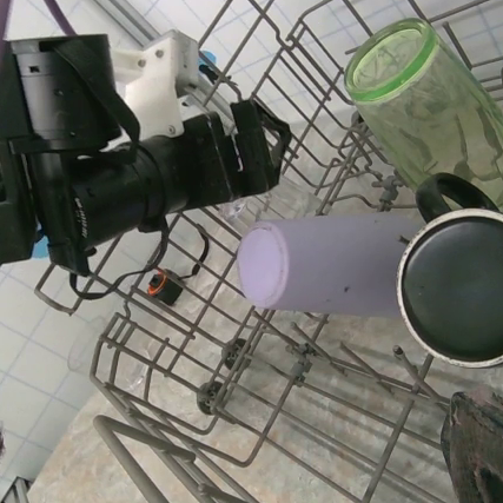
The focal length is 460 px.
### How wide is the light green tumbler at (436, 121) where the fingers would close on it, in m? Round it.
The light green tumbler at (436, 121): about 0.07 m.

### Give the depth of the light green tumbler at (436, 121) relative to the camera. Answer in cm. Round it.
Around 28 cm.

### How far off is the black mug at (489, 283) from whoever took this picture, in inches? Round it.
Somewhere near 9 in.

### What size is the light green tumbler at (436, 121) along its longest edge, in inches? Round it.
I'd guess 6 in.

